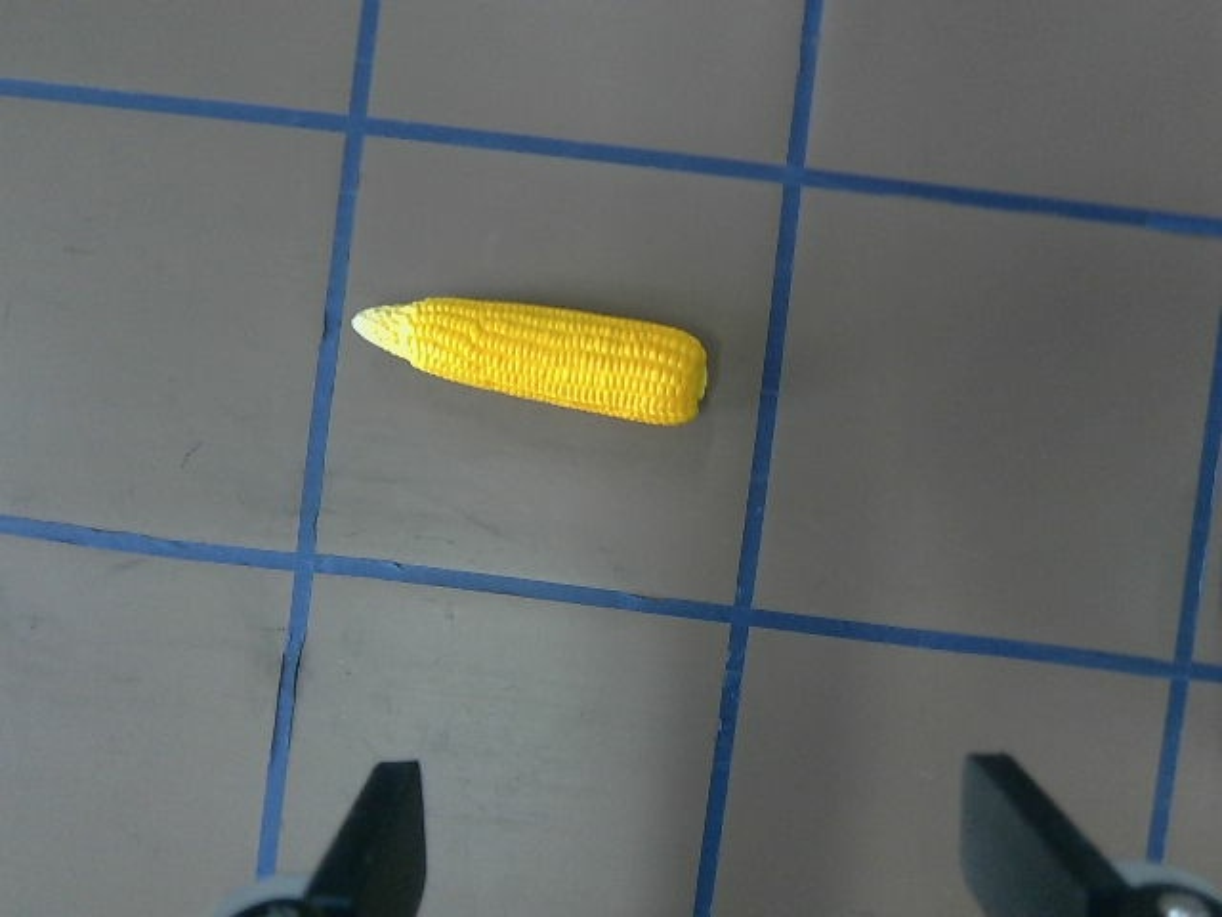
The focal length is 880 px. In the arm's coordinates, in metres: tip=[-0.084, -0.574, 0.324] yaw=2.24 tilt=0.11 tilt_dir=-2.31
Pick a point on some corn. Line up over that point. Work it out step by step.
Corn: at (600, 363)
Where the gripper would land: (650, 567)
Error right in the picture ≈ -0.024 m
Error up in the picture ≈ 0.105 m
Picture right, in the arm's axes = (cos(yaw), sin(yaw)) = (cos(2.24), sin(2.24)) = (-0.620, 0.784)
Picture up, in the arm's axes = (-sin(yaw), cos(yaw)) = (-0.784, -0.620)
Move = error right · picture right + error up · picture up = -0.024 · (-0.620, 0.784) + 0.105 · (-0.784, -0.620) = (-0.067, -0.084) m
Target = tip + move = (-0.084, -0.574) + (-0.067, -0.084) = (-0.151, -0.658) m
Length of the move = √((-0.067)² + (-0.084)²) = 0.107 m
Lined up to begin with (within 0.02 m)? 0.107 ≥ 0.02, so no
